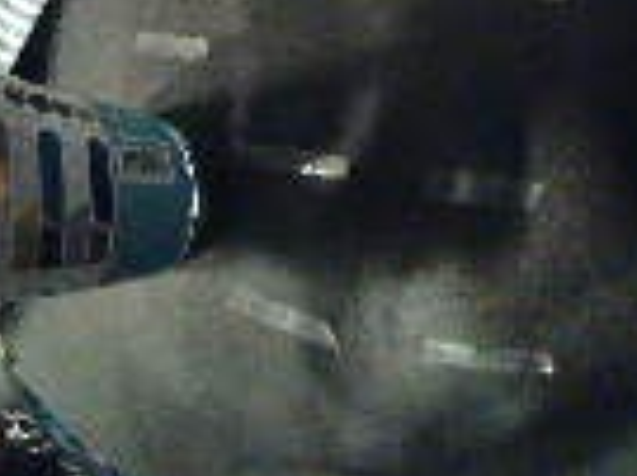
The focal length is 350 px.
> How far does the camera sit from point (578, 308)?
Its depth is about 11.2 cm.
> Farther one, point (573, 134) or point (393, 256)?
I think point (393, 256).
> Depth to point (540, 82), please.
I'd say 9.7 cm.
